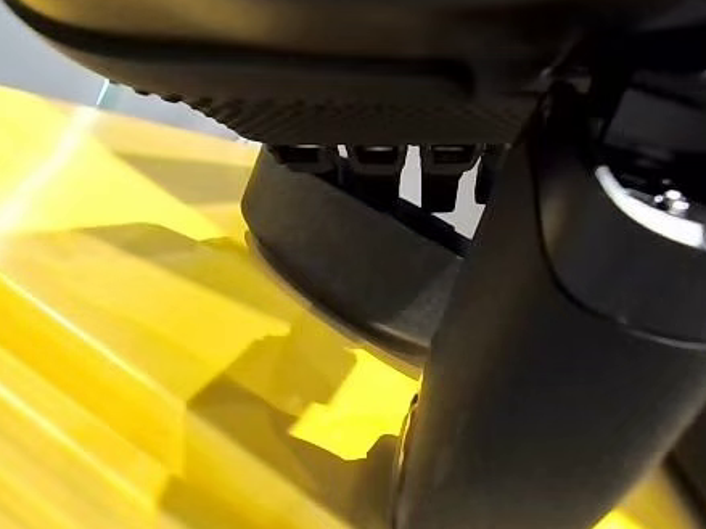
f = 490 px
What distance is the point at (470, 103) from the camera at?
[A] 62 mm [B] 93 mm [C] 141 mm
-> A
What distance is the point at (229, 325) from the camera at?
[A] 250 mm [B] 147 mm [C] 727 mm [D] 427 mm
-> B
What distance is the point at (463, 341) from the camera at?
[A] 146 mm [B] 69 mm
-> B
